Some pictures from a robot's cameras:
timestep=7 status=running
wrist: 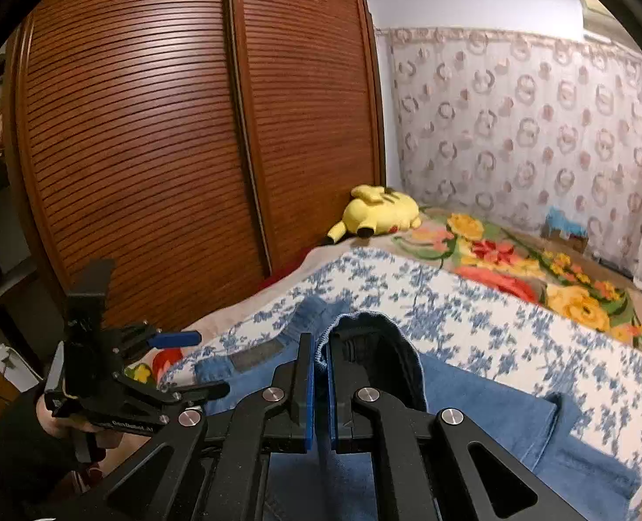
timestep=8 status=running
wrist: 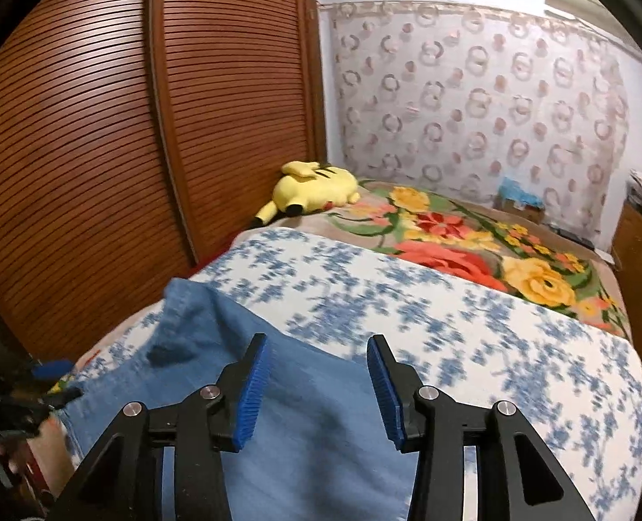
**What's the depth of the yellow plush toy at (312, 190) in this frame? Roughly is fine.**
3 feet

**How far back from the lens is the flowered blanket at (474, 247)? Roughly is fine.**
3 feet

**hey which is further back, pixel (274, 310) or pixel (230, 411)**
pixel (274, 310)

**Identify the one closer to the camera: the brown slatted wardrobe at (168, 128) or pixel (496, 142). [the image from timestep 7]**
the brown slatted wardrobe at (168, 128)

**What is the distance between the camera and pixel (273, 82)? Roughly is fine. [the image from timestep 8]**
3 feet

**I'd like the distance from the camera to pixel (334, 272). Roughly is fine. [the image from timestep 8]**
1 foot

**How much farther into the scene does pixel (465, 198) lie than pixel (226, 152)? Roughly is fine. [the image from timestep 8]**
3 feet

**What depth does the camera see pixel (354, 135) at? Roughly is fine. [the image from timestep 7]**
4 feet

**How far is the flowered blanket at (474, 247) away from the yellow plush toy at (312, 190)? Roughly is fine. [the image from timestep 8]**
2 feet

